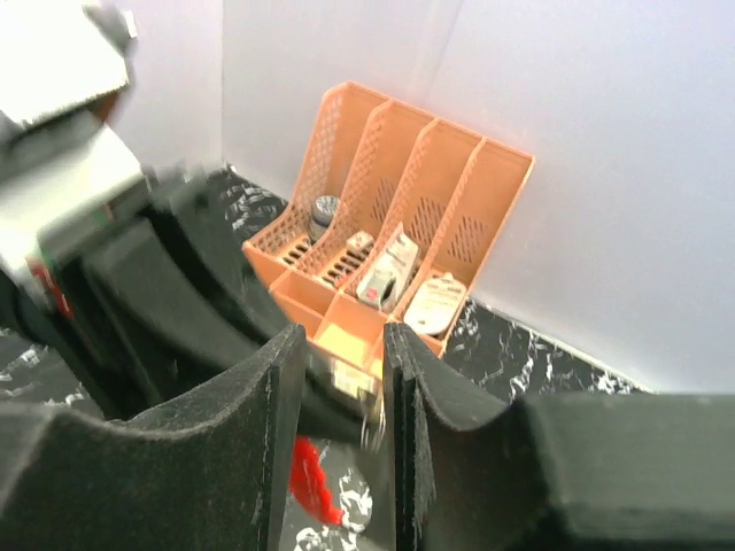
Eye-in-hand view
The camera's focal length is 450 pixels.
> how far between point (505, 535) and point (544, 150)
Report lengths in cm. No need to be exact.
Just about 72 centimetres.
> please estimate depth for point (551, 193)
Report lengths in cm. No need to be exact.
Depth: 70 centimetres.
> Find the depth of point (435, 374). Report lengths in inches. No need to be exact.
Point (435, 374) sits about 4 inches away.
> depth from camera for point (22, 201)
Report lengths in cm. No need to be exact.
Its depth is about 14 centimetres.
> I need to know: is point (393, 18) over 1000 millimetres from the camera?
No.
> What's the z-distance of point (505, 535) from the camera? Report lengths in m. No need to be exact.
It's roughly 0.04 metres from the lens.
